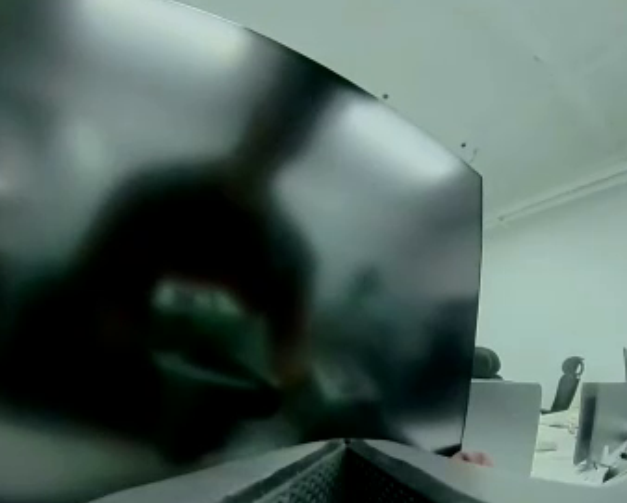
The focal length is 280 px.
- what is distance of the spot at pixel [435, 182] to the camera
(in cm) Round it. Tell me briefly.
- The spot at pixel [435, 182] sits about 22 centimeters away.
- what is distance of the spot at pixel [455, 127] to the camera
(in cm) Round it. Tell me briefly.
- The spot at pixel [455, 127] sits about 269 centimeters away.
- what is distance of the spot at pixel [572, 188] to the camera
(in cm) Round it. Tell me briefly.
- The spot at pixel [572, 188] sits about 217 centimeters away.
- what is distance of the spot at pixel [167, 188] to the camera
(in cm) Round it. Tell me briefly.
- The spot at pixel [167, 188] sits about 14 centimeters away.
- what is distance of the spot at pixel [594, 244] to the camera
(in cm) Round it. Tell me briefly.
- The spot at pixel [594, 244] sits about 204 centimeters away.
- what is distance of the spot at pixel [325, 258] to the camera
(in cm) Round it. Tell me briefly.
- The spot at pixel [325, 258] sits about 17 centimeters away.
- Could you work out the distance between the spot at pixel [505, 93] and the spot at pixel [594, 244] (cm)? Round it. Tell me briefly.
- Straight line: 172 centimeters.
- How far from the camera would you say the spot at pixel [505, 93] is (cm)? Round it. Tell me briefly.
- The spot at pixel [505, 93] sits about 216 centimeters away.
